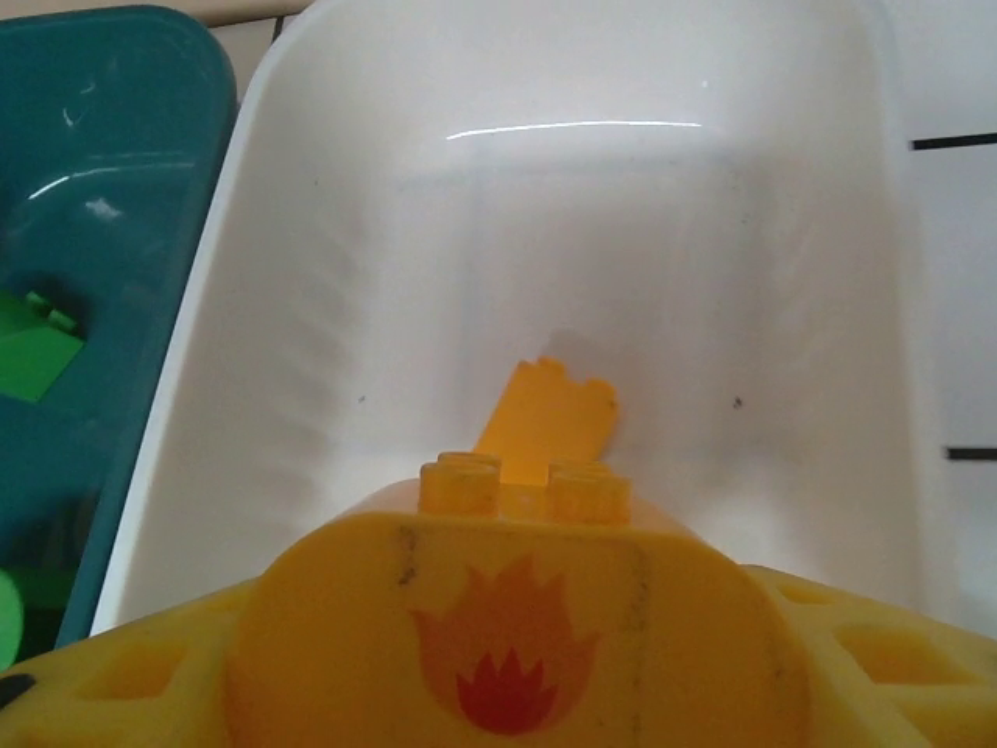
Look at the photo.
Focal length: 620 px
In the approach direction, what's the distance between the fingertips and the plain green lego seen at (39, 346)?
137mm.
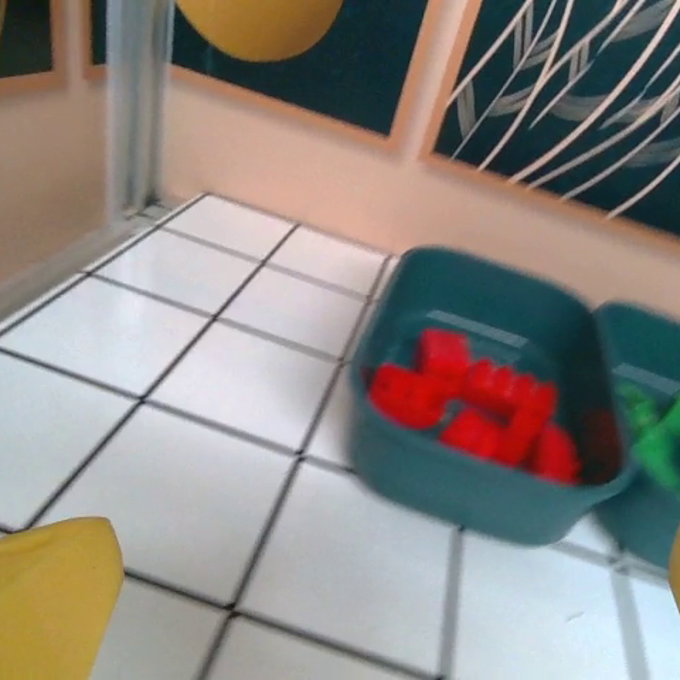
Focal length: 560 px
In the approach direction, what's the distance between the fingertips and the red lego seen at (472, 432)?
222mm.
